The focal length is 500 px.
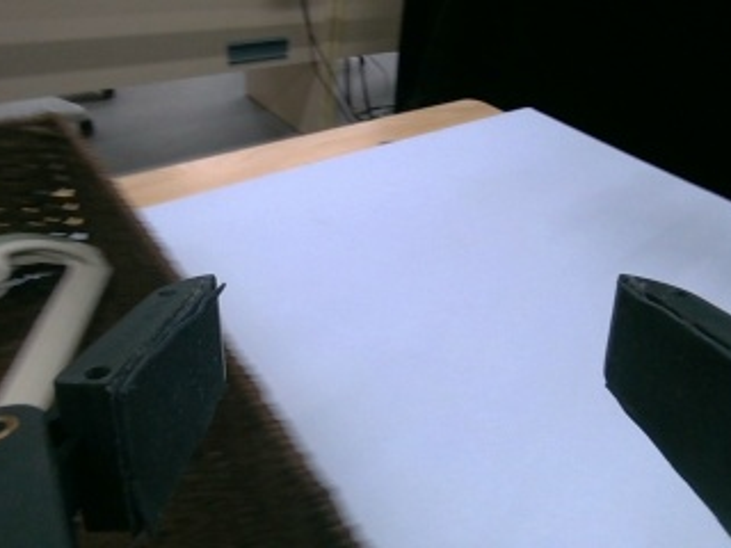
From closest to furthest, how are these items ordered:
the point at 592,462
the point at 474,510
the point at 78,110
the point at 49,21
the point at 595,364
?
the point at 474,510, the point at 592,462, the point at 595,364, the point at 49,21, the point at 78,110

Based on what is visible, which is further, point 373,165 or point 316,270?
point 373,165

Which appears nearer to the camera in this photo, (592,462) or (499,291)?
(592,462)

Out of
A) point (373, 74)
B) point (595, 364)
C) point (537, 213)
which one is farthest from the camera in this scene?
point (373, 74)

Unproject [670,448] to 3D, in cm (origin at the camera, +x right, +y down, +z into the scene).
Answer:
(5.1, 2.9, 8.2)

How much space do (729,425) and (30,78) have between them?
1525 millimetres

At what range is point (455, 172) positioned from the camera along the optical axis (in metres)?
0.553

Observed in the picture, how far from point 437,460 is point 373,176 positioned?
0.323 meters

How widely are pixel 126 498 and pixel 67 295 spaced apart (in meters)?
0.292

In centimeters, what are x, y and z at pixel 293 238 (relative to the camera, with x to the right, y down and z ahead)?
(-6.2, -3.0, 42.6)

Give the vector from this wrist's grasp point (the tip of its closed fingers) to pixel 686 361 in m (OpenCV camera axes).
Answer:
(0.041, 0.006, -0.037)

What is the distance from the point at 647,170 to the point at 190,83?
2.102 metres

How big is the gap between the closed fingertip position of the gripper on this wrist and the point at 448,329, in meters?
0.258

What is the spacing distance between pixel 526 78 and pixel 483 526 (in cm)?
119.1

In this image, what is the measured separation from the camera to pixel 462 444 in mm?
292

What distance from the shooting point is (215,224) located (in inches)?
16.88

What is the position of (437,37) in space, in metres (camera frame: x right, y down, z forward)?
(0.202, -0.665, 1.390)

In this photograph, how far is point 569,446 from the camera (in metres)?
0.299

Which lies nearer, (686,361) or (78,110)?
(686,361)

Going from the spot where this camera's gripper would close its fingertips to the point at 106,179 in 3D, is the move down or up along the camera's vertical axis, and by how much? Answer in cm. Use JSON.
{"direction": "up", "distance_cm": 5.4}

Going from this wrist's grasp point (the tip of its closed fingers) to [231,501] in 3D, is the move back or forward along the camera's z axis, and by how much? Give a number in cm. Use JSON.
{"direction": "forward", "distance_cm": 12.8}

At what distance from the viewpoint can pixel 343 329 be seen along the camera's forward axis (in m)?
0.352

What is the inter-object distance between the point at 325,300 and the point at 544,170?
352 mm

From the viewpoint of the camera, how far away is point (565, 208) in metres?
0.519

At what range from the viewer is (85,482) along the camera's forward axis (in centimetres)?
6.4

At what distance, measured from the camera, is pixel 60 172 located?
0.315 metres

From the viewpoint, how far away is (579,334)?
1.232 ft
